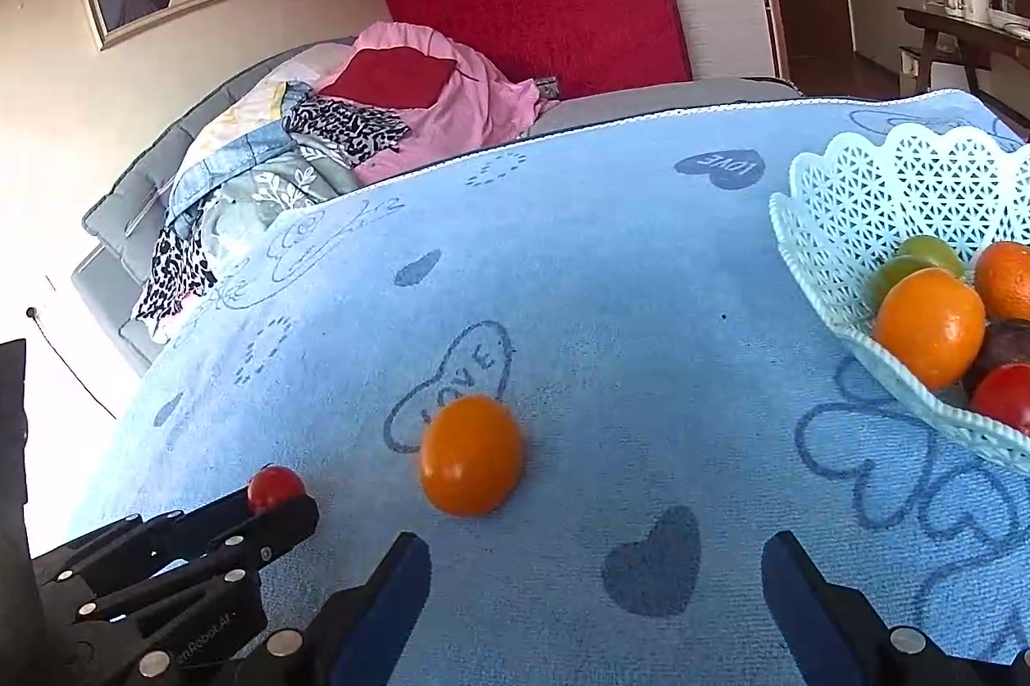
Query: Where, left or right, would the orange fruit seen at 932,315 be in a left-right mirrored copy of the picture?
Result: left
Query: If the gripper drifted off the orange tomato seen at 471,449 and ended up over the orange fruit seen at 932,315, which way did it drift, right or left?
Result: right
Query: Which way should the camera pan to push the light blue lattice basket seen at 859,197 out of the frame as quickly as possible: right or left?
Result: left
Query: Splitting the photo down the middle, which half would be safe to throw away if the part of the light blue lattice basket seen at 859,197 is needed, left or right?
Result: left
